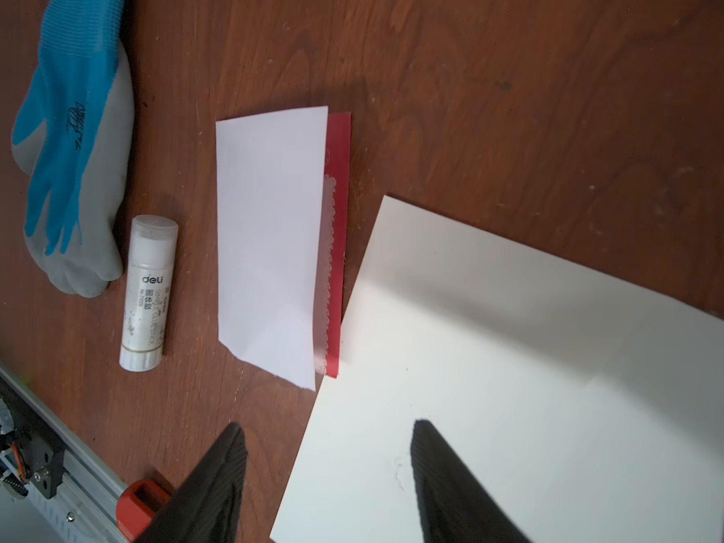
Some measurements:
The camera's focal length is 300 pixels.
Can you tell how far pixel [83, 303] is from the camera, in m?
0.233 m from the camera.

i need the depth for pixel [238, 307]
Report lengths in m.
Around 0.170 m.

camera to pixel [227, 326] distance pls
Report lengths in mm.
Maybe 180 mm.

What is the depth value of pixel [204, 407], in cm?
20.6 cm or so.

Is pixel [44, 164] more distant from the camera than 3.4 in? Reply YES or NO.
YES

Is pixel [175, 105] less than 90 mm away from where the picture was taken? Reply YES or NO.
NO

